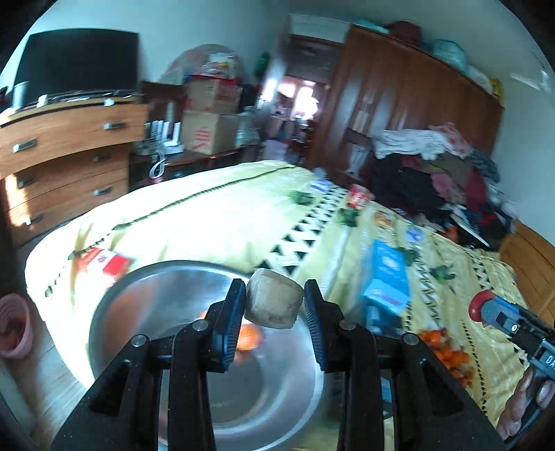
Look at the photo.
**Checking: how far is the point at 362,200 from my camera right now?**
101.9 centimetres.

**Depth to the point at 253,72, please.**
202.0 centimetres.

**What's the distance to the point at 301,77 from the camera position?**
246.8 centimetres.

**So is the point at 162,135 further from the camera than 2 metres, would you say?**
No.

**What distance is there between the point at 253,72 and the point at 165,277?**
263.0 centimetres.

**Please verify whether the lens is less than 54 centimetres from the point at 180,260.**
Yes.

